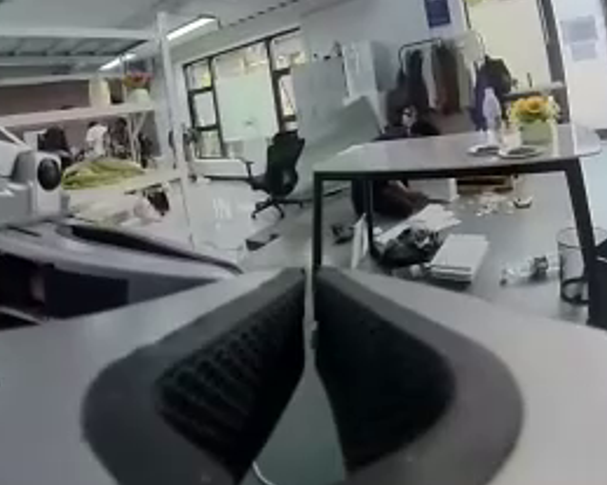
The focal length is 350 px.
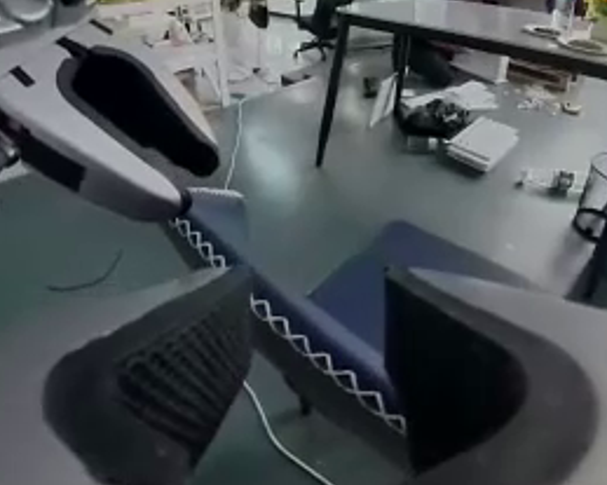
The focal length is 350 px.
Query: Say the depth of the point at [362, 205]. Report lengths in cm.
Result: Maybe 147 cm.
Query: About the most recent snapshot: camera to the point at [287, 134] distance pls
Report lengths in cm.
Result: 190 cm, roughly.
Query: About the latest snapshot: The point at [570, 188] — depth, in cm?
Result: About 143 cm from the camera.
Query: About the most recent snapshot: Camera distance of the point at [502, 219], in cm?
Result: Estimated at 136 cm.
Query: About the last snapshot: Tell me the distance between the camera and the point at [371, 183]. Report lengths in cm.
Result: It's about 156 cm away.
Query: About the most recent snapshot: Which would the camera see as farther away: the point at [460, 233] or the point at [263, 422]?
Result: It would be the point at [460, 233].
